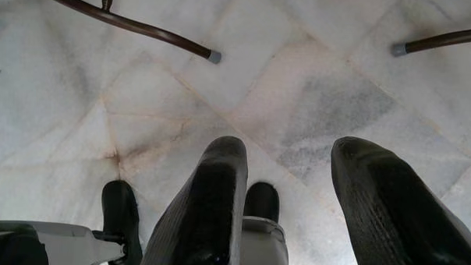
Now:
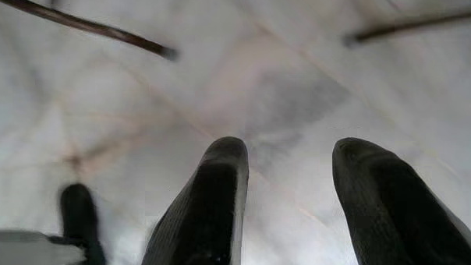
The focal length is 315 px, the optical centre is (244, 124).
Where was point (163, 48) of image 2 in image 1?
[206, 50]
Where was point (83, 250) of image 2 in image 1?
[121, 247]
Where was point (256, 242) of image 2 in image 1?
[295, 250]
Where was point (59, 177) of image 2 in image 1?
[101, 174]
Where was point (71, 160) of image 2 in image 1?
[112, 158]
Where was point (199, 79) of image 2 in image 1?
[241, 82]
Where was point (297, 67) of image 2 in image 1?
[341, 74]
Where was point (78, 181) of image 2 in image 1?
[119, 179]
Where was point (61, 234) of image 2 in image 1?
[101, 230]
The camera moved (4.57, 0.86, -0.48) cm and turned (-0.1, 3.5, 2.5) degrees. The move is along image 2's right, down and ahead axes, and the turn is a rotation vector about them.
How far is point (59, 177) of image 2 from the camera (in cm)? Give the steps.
Match in image 1: (101, 174)
Lens distortion: small
With the camera's turn undone = (101, 174) rotated by (0.1, -3.5, -2.5) degrees = (80, 182)
Parallax in x = 80 - 59 = 21 px
Pixels from centre = 80 - 244 = -164 px
Depth = (focal length * move right - pixels from centre * move ahead) / parallax = (315 * 4.57 - (-164) * (-0.48)) / 21 = (1439.55 - 78.72) / 21 = 1360.83 / 21 = 64.8 cm
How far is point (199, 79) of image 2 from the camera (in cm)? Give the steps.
Match in image 1: (241, 82)
Lens distortion: small
With the camera's turn undone = (241, 82) rotated by (0.1, -3.5, -2.5) degrees = (220, 82)
Parallax in x = 220 - 199 = 21 px
Pixels from centre = 220 - 244 = -24 px
Depth = (focal length * move right - pixels from centre * move ahead) / parallax = (315 * 4.57 - (-24) * (-0.48)) / 21 = (1439.55 - 11.52) / 21 = 1428.03 / 21 = 68.0 cm
